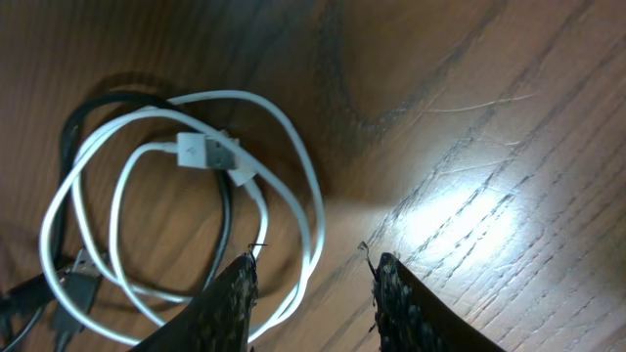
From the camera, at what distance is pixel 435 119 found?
117 mm

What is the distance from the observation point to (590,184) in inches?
4.42

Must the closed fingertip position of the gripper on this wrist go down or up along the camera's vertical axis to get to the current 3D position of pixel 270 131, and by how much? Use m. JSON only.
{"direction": "up", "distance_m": 0.052}

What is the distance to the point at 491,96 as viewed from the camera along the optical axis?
0.363 ft

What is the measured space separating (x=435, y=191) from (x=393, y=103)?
0.125 feet

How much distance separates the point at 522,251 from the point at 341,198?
0.242ft

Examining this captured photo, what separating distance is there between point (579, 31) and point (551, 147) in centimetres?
3.8

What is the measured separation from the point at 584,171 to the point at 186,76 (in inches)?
6.10

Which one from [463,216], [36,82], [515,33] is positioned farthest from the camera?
[36,82]

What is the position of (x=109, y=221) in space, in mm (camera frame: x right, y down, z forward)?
(-102, 24, 160)

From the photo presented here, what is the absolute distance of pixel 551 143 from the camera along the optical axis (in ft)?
0.365

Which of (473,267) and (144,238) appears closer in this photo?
(473,267)

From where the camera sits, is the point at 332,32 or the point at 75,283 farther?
the point at 75,283

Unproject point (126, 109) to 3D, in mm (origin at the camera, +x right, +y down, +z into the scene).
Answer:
(-81, -29, 140)

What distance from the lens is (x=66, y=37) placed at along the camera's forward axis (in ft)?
0.447

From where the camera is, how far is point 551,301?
0.127m

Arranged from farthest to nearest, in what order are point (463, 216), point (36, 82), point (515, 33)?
point (36, 82), point (463, 216), point (515, 33)

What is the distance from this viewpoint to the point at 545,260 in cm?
12.3

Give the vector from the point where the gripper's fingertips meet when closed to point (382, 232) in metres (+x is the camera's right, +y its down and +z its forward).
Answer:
(0.031, -0.011, 0.038)

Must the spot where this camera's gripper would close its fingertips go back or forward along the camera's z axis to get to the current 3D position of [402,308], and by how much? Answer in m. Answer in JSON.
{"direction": "back", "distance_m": 0.019}

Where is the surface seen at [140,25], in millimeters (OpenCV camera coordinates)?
(-69, -61, 128)

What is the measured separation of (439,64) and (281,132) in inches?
2.52

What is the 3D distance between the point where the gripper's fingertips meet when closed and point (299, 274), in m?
0.053

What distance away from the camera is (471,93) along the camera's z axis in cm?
11.2

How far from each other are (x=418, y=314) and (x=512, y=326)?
0.097 metres

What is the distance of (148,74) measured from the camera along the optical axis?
13.4cm

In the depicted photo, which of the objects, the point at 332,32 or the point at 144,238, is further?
the point at 144,238
